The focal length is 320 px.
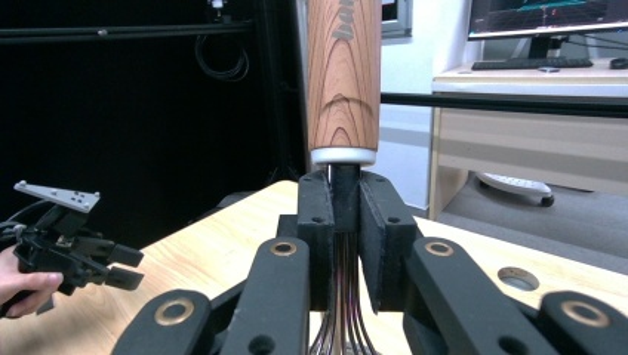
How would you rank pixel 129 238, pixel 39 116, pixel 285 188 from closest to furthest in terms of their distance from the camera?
1. pixel 285 188
2. pixel 39 116
3. pixel 129 238

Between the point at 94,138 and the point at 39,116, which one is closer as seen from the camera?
the point at 39,116

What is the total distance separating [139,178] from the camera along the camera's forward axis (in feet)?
4.880

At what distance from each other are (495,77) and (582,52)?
751 mm

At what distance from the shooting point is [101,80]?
1.264 meters

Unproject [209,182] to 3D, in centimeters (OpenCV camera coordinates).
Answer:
(-57.9, 3.0, 179.7)

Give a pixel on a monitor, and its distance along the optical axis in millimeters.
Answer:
(548, 18), 1387 millimeters

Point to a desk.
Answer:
(532,117)

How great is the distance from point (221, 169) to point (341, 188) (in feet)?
5.942

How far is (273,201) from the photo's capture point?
0.735 metres

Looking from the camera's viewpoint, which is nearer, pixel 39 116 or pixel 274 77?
pixel 39 116

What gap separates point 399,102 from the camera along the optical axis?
1214mm

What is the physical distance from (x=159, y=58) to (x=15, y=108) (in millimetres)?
548

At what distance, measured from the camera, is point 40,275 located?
1.149 ft

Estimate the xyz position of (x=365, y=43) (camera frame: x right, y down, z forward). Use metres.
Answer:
(0.017, -0.044, 0.104)

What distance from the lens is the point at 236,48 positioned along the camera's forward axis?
1.642 m

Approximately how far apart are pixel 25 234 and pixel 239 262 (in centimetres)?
27.7

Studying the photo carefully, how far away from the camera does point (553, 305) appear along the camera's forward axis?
0.055 m

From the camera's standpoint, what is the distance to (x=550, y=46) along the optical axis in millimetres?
1512
